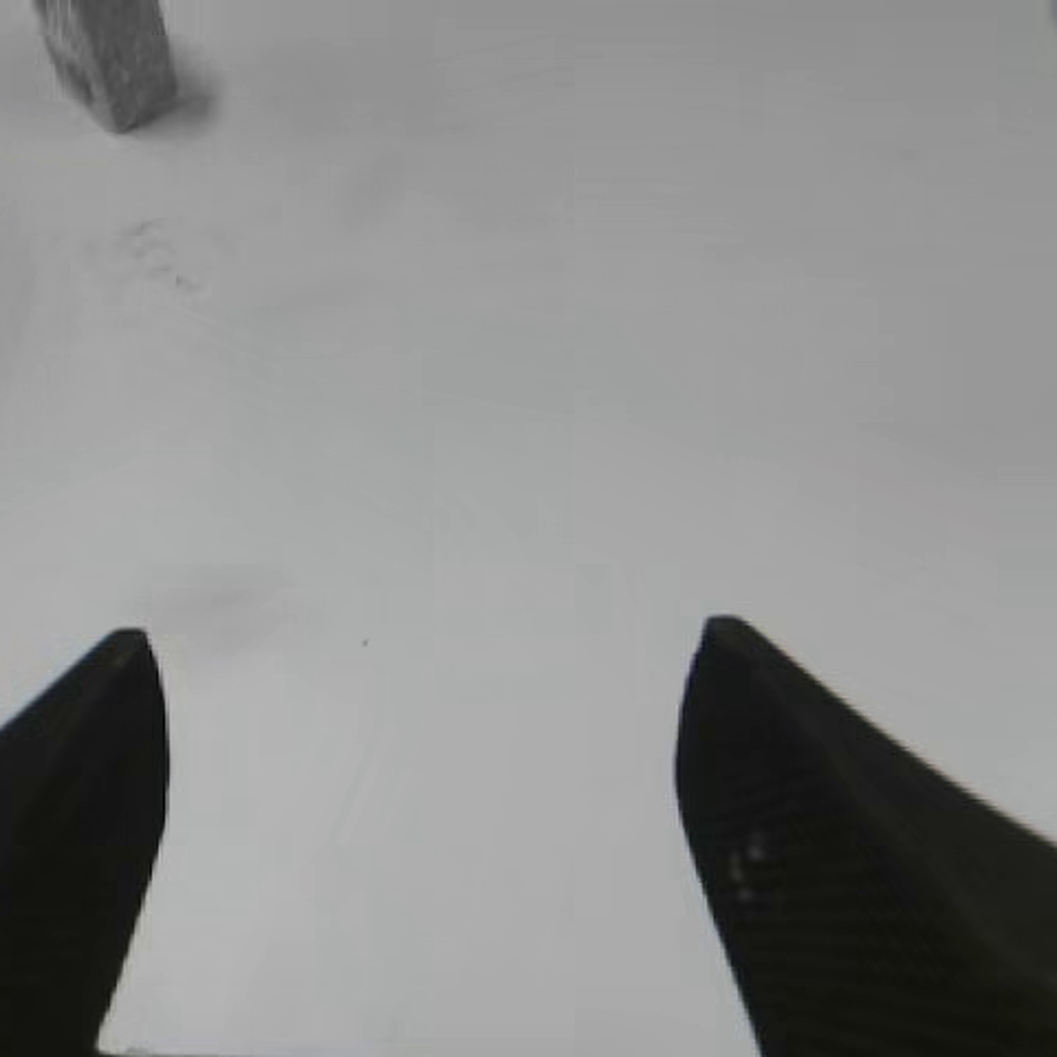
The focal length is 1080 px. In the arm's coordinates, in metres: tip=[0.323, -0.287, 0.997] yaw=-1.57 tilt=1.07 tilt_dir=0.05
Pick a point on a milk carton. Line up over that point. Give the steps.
Milk carton: at (106, 58)
Going straight down, the gripper lands at: (489, 1029)
Offset right in the image ≈ -0.141 m
Offset up in the image ≈ 0.370 m
Image right, in the arm's axes = (cos(yaw), sin(yaw)) = (cos(-1.57), sin(-1.57)) = (0.001, -1.000)
Image up, in the arm's axes = (-sin(yaw), cos(yaw)) = (1.000, 0.001)
Move = offset right × image right + offset up × image up = -0.141 × (0.001, -1.000) + 0.370 × (1.000, 0.001) = (0.370, 0.141) m
Target = tip + move = (0.323, -0.287) + (0.370, 0.141) = (0.693, -0.146) m
Distance to move = √(0.370² + 0.141²) = 0.396 m
Lined up before moving (within 0.02 m)? 0.396 ≥ 0.02, so no
